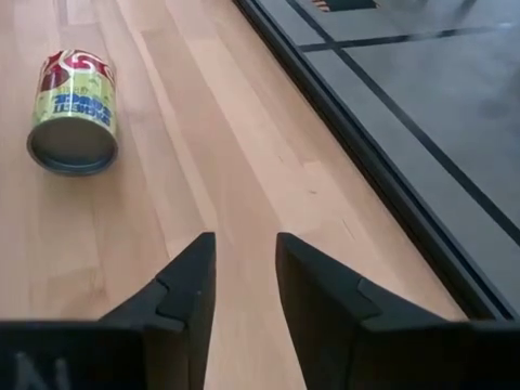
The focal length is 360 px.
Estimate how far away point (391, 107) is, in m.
1.839
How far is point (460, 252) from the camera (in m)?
0.268
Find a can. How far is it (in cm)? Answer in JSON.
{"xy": [73, 140], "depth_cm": 26.4}
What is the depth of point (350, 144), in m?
0.337
